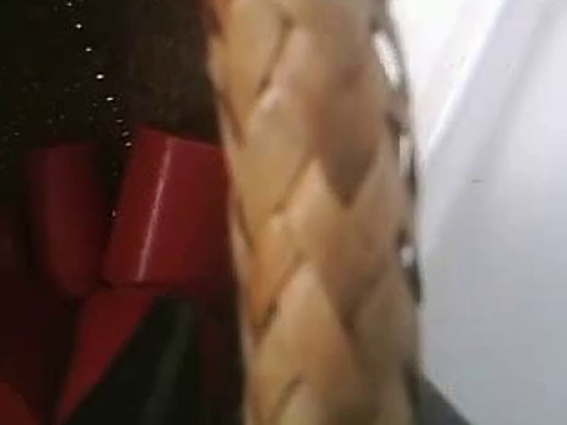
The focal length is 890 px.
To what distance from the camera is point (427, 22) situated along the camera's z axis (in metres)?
0.399

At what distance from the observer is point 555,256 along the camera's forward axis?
1.188 feet

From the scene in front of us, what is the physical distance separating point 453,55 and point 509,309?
4.47 inches

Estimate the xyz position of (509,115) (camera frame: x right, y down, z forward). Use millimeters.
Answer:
(96, -42, 383)

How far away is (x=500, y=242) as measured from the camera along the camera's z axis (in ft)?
1.197

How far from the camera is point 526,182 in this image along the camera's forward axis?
372 millimetres

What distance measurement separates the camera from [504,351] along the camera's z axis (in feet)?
1.152

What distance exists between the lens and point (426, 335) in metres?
0.354

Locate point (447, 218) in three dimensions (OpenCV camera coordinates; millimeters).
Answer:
(67, 2, 369)

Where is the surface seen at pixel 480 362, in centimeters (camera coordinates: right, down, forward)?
(7.5, 5.6, 35.0)

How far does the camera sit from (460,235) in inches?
14.42

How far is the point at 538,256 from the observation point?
0.362 m

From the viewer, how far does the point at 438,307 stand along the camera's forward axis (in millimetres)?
357
